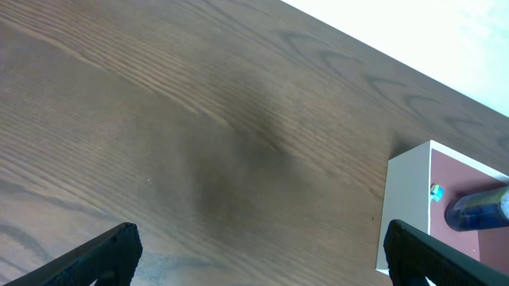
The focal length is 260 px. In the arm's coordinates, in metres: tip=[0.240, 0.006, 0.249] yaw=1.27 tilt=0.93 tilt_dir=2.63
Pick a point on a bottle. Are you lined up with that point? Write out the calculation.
Bottle: at (479, 211)
Where the gripper would land if lowered vertically: (197, 256)
Offset right in the picture ≈ 0.386 m
Offset up in the picture ≈ 0.063 m
Picture right, in the arm's axes = (cos(yaw), sin(yaw)) = (cos(1.27), sin(1.27)) = (0.296, 0.955)
Picture up, in the arm's axes = (-sin(yaw), cos(yaw)) = (-0.955, 0.296)
Move = offset right × picture right + offset up × picture up = 0.386 × (0.296, 0.955) + 0.063 × (-0.955, 0.296) = (0.054, 0.387) m
Goal = tip + move = (0.240, 0.006) + (0.054, 0.387) = (0.294, 0.393) m
Distance to move = √(0.054² + 0.387²) = 0.391 m
Lined up (within 0.02 m)? 0.391 ≥ 0.02, so no
